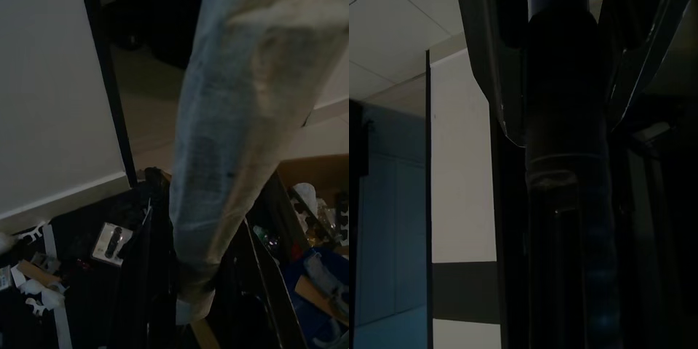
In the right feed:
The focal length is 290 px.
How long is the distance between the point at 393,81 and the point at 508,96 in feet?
4.481

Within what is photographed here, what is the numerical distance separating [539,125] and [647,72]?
28 mm

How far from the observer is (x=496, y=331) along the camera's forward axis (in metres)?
0.753

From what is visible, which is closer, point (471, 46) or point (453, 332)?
point (471, 46)

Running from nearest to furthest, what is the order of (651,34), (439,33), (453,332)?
(651,34)
(453,332)
(439,33)

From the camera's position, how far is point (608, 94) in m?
0.074

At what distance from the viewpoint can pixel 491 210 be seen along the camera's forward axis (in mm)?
823

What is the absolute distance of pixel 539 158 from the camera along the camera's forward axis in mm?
68

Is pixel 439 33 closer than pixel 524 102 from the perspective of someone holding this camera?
No

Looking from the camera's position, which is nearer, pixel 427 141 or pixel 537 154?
pixel 537 154

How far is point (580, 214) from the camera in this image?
6.2cm

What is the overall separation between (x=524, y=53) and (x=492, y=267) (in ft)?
2.576

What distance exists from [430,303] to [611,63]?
950 millimetres

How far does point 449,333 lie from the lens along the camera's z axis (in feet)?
2.686

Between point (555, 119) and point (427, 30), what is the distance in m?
1.089

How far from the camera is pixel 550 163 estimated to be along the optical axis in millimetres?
66

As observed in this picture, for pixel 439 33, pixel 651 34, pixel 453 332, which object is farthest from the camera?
pixel 439 33

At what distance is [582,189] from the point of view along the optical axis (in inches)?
2.50

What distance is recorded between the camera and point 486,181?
33.27 inches

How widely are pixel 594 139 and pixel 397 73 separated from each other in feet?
4.351

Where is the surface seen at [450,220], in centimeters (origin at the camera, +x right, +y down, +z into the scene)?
(-22.2, 14.1, 88.2)

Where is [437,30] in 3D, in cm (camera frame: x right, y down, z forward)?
(-29.4, -49.2, 99.6)

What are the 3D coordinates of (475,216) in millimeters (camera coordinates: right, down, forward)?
(-140, 122, 844)
